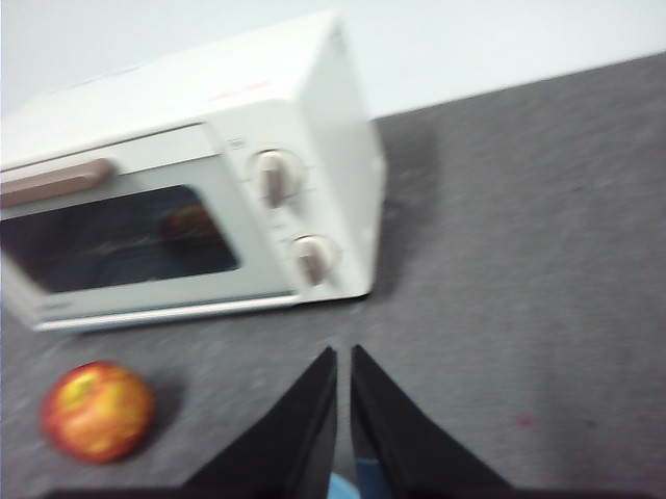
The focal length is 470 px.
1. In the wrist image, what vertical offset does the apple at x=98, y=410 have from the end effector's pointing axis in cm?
down by 15.8 cm
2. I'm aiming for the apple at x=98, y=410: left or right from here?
left
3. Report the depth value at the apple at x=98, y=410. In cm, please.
33.6 cm
